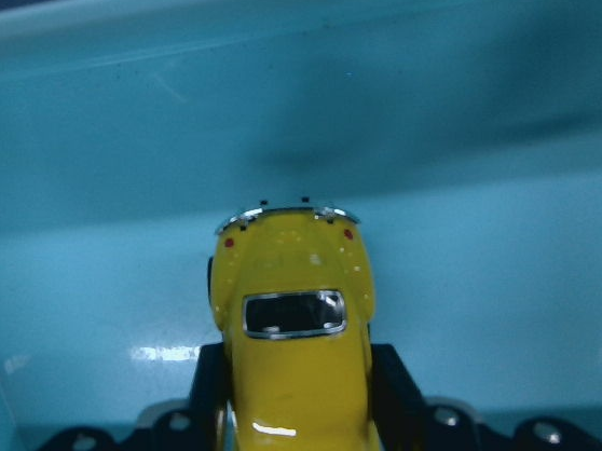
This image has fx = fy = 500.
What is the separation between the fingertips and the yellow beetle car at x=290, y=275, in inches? 1.7
